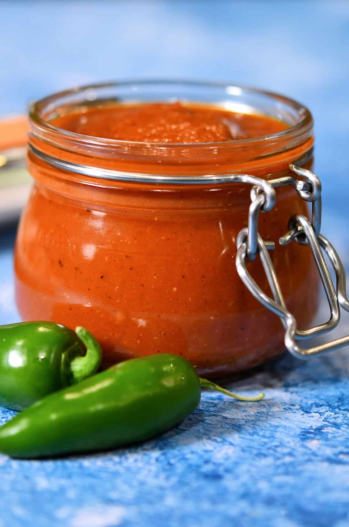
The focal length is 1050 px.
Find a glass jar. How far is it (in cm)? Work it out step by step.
Pixel: (160, 231)
Opposite edges: (32, 191), (316, 280)
Size in pixels = √((316 − 32)² + (280 − 191)²) = 298 px
True size ≈ 9.4 cm
Distance = focal length × true size ÷ size in pixels = 1050 × 9.4 ÷ 298 = 33.1 cm
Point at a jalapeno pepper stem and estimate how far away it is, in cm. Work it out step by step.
Pixel: (226, 392)
Opposite edges: (200, 382), (260, 400)
Size in pixels = √((260 − 200)² + (400 − 382)²) = 63 px
True size ≈ 2.0 cm
Distance = focal length × true size ÷ size in pixels = 1050 × 2.0 ÷ 63 = 33.3 cm
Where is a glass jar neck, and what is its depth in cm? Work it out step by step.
Pixel: (170, 153)
Opposite edges: (29, 132), (311, 132)
Size in pixels = 311 − 29 = 282 px
True size ≈ 9.0 cm
Distance = focal length × true size ÷ size in pixels = 1050 × 9.0 ÷ 282 = 33.5 cm
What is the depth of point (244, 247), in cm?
32.1
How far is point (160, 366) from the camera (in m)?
0.311
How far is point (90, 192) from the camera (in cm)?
33.1
